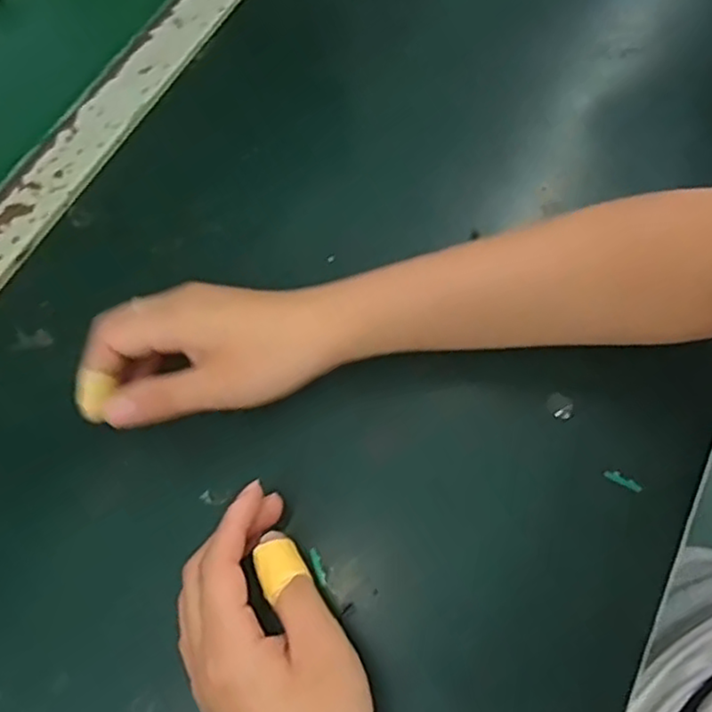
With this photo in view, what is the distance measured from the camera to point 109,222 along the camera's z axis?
426 millimetres

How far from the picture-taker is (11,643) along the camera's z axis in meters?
0.34

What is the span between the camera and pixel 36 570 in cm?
35.5

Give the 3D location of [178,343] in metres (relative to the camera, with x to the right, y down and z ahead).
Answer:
(-0.084, -0.006, 0.335)

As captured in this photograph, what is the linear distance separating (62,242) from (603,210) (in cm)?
31.2

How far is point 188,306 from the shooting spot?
1.120 ft

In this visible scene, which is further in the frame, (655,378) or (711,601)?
(711,601)

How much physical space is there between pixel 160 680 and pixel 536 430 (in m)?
0.22

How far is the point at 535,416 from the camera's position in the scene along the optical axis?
369 mm

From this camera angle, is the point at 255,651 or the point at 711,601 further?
the point at 711,601

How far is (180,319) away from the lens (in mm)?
338

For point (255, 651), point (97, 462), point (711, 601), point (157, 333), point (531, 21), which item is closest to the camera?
point (255, 651)

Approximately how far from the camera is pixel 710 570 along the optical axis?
18.92 inches

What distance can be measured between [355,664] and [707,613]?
28.9 cm

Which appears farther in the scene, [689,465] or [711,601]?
[711,601]

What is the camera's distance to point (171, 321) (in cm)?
33.8

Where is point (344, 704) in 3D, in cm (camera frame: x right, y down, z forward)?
(-0.4, 13.7, 27.9)

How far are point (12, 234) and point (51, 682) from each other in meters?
0.25

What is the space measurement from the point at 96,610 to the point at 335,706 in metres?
0.14

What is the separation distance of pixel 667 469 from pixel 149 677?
27.5 cm

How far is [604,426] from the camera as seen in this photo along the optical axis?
362 mm

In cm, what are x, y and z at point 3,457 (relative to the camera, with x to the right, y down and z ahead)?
(-18.3, 5.2, 37.4)

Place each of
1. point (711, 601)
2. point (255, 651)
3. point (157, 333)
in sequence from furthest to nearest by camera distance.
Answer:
point (711, 601)
point (157, 333)
point (255, 651)
